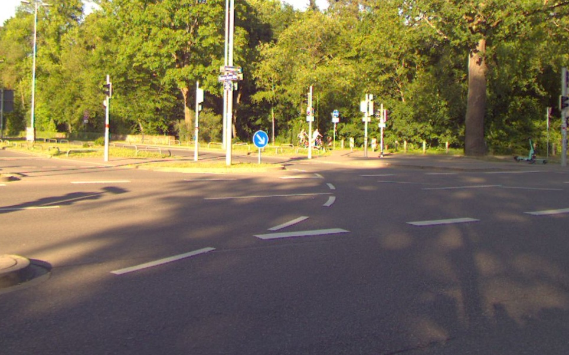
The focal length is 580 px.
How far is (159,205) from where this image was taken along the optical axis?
9.11m

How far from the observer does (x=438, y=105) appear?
4639 cm

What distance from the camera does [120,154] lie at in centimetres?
2387

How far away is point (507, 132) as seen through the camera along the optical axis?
148ft

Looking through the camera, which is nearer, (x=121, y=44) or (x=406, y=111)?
(x=406, y=111)

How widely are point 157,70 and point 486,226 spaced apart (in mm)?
48656

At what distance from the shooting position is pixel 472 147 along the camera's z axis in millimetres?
31365

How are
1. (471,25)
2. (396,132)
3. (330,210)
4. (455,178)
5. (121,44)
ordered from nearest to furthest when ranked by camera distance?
(330,210) < (455,178) < (471,25) < (396,132) < (121,44)

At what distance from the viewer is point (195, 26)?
168 ft

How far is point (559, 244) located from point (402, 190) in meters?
5.12

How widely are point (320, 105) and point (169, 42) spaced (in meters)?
15.7

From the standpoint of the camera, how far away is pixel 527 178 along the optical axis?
16699 mm

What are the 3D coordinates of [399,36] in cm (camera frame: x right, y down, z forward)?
(971, -1164, 5086)

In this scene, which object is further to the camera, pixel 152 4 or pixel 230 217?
pixel 152 4

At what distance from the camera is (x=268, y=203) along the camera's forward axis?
9931 millimetres

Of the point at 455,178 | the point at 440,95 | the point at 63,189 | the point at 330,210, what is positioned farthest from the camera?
the point at 440,95

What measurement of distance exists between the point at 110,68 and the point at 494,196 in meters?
51.2

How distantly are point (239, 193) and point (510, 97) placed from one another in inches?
1497

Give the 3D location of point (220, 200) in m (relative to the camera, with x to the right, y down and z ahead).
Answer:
(-1.11, 0.38, 9.92)

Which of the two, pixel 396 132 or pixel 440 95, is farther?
pixel 396 132

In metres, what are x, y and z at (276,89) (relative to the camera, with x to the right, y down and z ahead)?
(-0.86, -8.17, 55.78)

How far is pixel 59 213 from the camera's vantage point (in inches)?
313

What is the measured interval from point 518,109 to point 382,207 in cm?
3863
